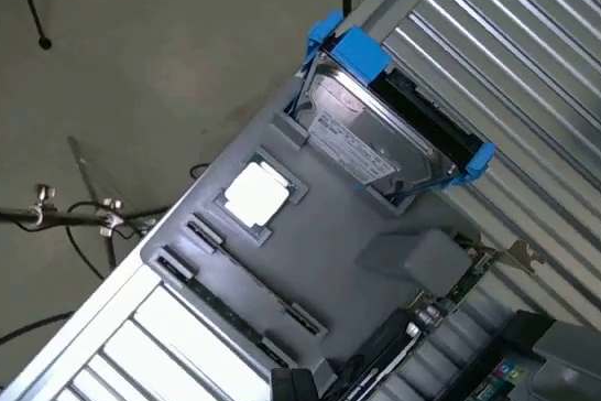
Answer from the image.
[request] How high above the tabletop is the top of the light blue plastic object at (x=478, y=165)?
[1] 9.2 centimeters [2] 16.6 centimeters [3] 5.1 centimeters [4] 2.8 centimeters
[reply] 2
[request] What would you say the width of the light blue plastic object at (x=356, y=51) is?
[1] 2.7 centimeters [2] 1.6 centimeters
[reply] 1
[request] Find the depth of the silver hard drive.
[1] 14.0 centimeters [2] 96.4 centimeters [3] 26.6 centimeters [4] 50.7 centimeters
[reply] 3
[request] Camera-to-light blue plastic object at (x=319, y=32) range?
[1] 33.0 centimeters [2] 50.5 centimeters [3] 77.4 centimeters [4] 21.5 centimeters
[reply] 4
